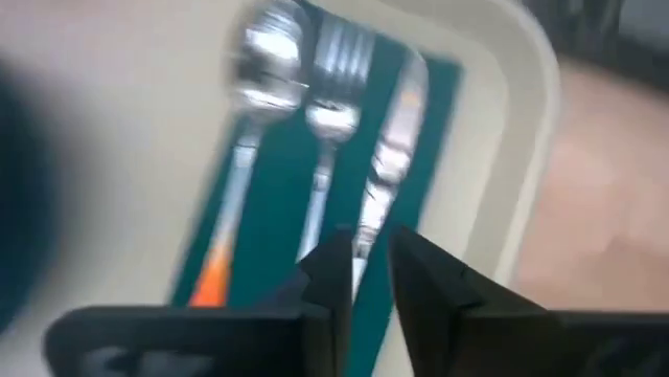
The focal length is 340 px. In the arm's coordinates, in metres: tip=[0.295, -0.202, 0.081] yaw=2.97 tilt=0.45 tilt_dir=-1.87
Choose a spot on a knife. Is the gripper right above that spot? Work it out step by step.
Knife: at (400, 130)
Going straight down, the gripper lands at: (346, 235)
Error right in the picture ≈ 0.029 m
Error up in the picture ≈ 0.054 m
Picture right, in the arm's axes = (cos(yaw), sin(yaw)) = (cos(2.97), sin(2.97)) = (-0.985, 0.171)
Picture up, in the arm's axes = (-sin(yaw), cos(yaw)) = (-0.171, -0.985)
Move = error right × picture right + error up × picture up = 0.029 × (-0.985, 0.171) + 0.054 × (-0.171, -0.985) = (-0.038, -0.048) m
Goal = tip + move = (0.295, -0.202) + (-0.038, -0.048) = (0.257, -0.250) m
Length of the move = √((-0.038)² + (-0.048)²) = 0.061 m
Lined up (within 0.02 m)? 0.061 ≥ 0.02, so no
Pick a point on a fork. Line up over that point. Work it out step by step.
Fork: at (345, 48)
Going straight down, the gripper lands at: (346, 235)
Error right in the picture ≈ 0.000 m
Error up in the picture ≈ 0.096 m
Picture right, in the arm's axes = (cos(yaw), sin(yaw)) = (cos(2.97), sin(2.97)) = (-0.985, 0.171)
Picture up, in the arm's axes = (-sin(yaw), cos(yaw)) = (-0.171, -0.985)
Move = error right × picture right + error up × picture up = 0.000 × (-0.985, 0.171) + 0.096 × (-0.171, -0.985) = (-0.016, -0.095) m
Goal = tip + move = (0.295, -0.202) + (-0.016, -0.095) = (0.279, -0.297) m
Length of the move = √((-0.016)² + (-0.095)²) = 0.096 m
Lined up before moving (within 0.02 m)? 0.096 ≥ 0.02, so no
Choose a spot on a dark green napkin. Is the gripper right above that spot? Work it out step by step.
Dark green napkin: at (277, 197)
Going straight down, the gripper lands at: (346, 235)
Error right in the picture ≈ -0.035 m
Error up in the picture ≈ 0.018 m
Picture right, in the arm's axes = (cos(yaw), sin(yaw)) = (cos(2.97), sin(2.97)) = (-0.985, 0.171)
Picture up, in the arm's axes = (-sin(yaw), cos(yaw)) = (-0.171, -0.985)
Move = error right × picture right + error up × picture up = -0.035 × (-0.985, 0.171) + 0.018 × (-0.171, -0.985) = (0.031, -0.024) m
Goal = tip + move = (0.295, -0.202) + (0.031, -0.024) = (0.326, -0.226) m
Length of the move = √(0.031² + (-0.024)²) = 0.039 m
Lined up (within 0.02 m)? 0.039 ≥ 0.02, so no
